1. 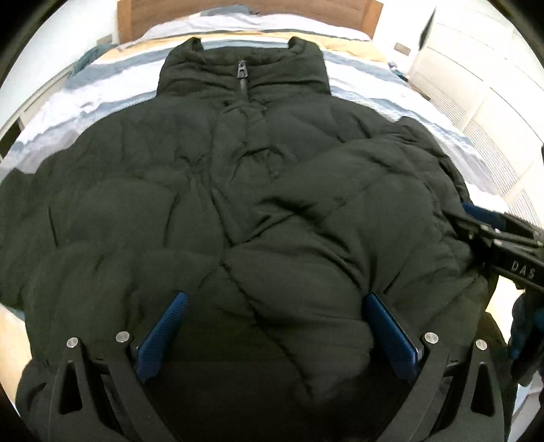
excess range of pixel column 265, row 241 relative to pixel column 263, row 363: 1.6 in.
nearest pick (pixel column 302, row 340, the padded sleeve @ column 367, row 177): Pixel column 302, row 340.
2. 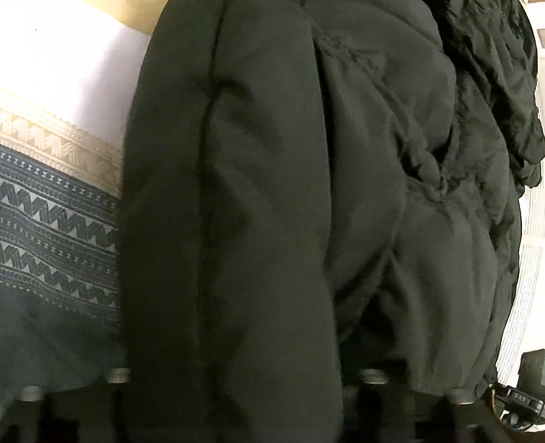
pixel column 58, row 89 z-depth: 3.7 in.
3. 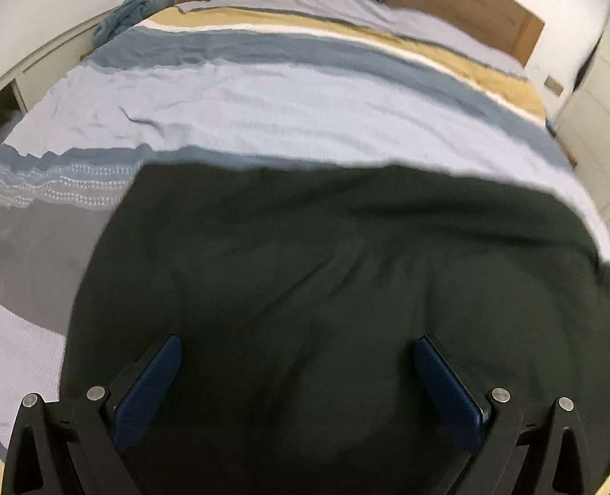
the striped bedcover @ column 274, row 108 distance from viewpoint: 15.1 in.
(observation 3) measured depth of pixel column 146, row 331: 4.1 in.
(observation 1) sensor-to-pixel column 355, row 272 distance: 4.1 in.
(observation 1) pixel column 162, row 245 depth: 4.6 in.
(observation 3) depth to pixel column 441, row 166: 14.9 in.
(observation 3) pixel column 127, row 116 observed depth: 13.6 in.
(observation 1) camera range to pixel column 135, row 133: 6.7 in.
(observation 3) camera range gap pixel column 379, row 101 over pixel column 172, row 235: 12.6 in.
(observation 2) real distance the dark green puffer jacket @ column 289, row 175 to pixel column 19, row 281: 4.4 in.
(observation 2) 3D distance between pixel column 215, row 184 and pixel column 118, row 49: 3.1 in.
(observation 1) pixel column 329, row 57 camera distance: 23.0 in.
